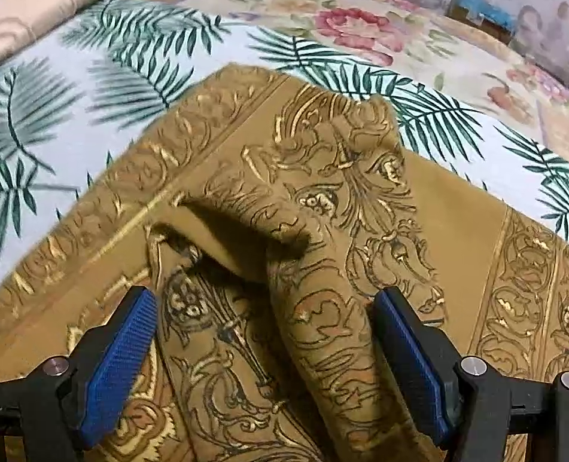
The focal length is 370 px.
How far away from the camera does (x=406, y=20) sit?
87.5cm

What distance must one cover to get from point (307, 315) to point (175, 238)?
53mm

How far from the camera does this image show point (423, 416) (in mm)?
72

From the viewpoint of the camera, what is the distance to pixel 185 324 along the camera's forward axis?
11.0cm

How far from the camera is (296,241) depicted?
0.108m

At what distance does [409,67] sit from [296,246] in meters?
0.732

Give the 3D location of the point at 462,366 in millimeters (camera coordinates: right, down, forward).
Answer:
(41, 32, 74)

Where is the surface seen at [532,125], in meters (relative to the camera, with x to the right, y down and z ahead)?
(0.552, -0.218, 0.664)

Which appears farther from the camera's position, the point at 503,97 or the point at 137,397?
the point at 503,97

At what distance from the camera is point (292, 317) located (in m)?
0.101

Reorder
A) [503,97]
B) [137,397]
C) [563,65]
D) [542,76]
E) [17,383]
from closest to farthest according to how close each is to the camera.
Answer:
[17,383], [137,397], [503,97], [542,76], [563,65]

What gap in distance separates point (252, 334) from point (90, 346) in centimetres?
4.9

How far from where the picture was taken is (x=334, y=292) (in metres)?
0.103

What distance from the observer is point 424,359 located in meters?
0.080

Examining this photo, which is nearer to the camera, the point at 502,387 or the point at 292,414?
the point at 502,387

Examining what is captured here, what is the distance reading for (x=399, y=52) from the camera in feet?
2.402

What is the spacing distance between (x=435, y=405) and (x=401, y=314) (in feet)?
0.101

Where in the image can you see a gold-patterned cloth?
(327, 244)
